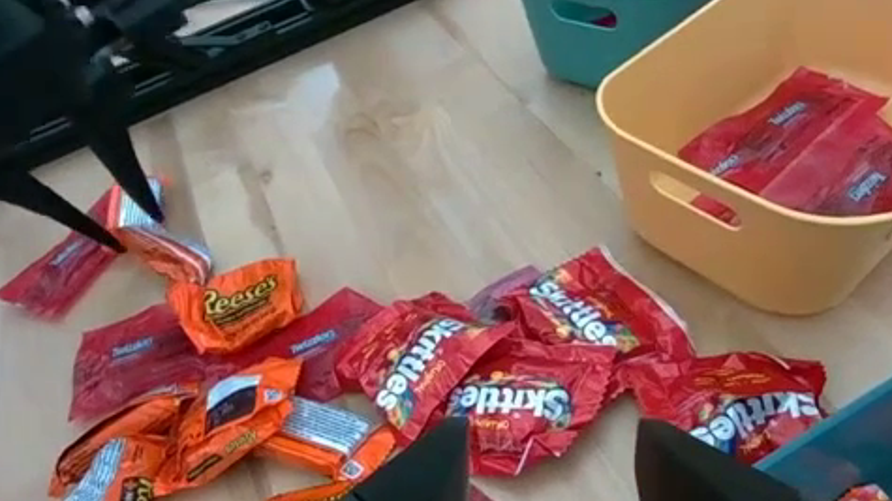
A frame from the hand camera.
Which direction, left or right, would the orange candy wrapper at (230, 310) travel in this view if relocated farther from the gripper on the same side? left
One statement says the red packet at (55, 280) is right of the image centre; another says it is left. Which should be accepted, the first or the second? the second
After mirroring the image horizontally, which of the two has the smaller x coordinate, the orange candy wrapper or the red packet at (55, 280)? the orange candy wrapper
